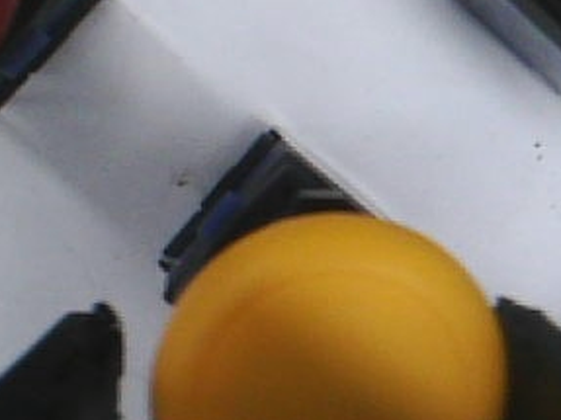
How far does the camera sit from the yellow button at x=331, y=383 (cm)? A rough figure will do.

~10 cm

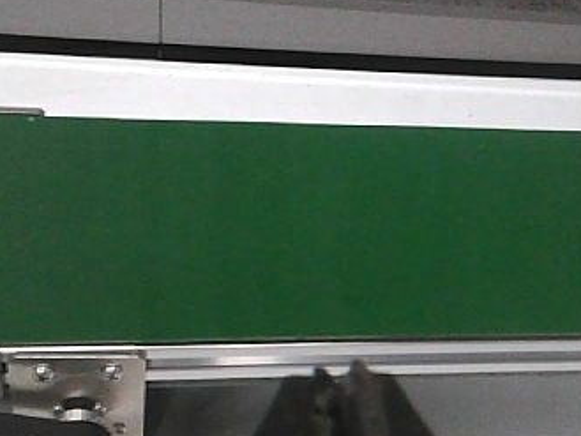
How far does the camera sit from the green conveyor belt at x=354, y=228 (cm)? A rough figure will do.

~40 cm

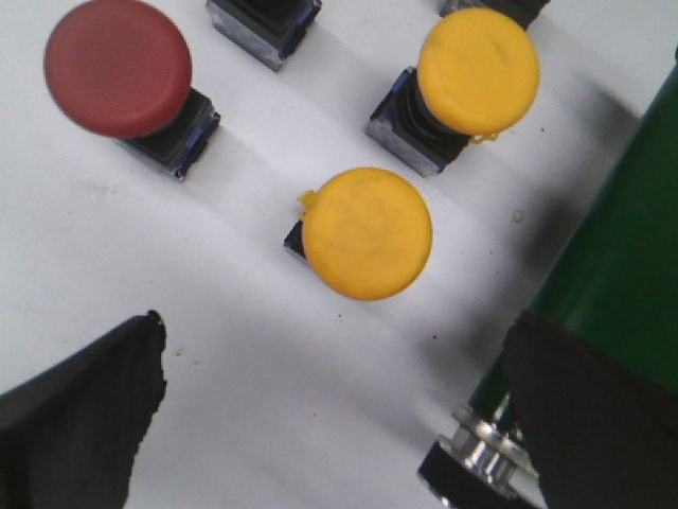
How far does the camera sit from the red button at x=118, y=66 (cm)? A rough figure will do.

~14 cm

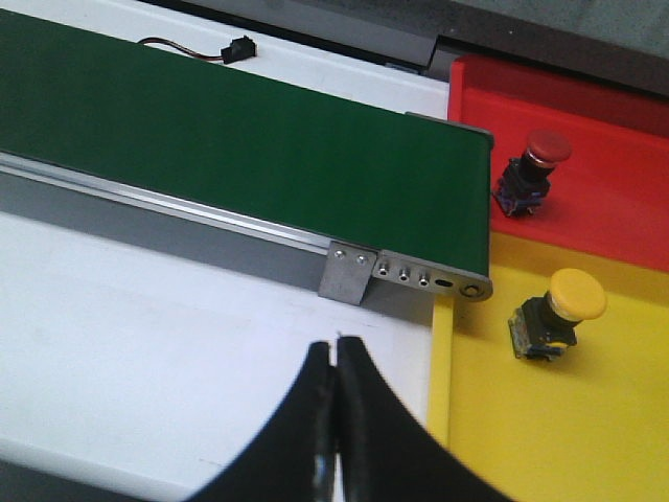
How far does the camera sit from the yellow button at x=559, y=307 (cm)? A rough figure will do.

~34 cm

